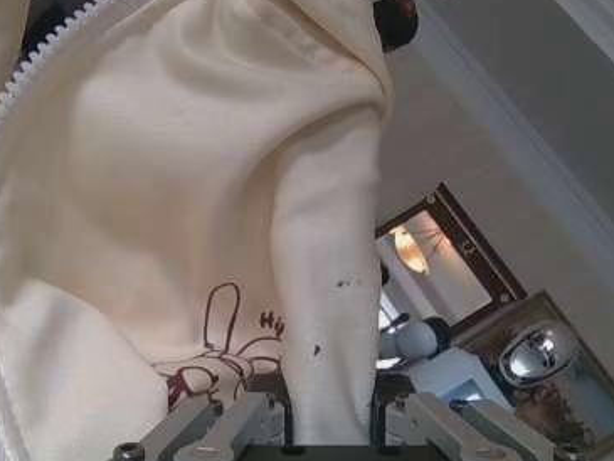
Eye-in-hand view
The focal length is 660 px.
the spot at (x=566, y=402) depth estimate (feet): 10.6
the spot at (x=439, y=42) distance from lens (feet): 13.1
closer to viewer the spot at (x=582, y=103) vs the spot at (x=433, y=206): spot at (x=582, y=103)
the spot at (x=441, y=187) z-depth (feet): 11.9
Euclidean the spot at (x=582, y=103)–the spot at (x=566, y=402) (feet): 4.8
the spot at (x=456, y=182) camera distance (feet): 12.1
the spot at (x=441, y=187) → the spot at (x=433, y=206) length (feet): 0.4
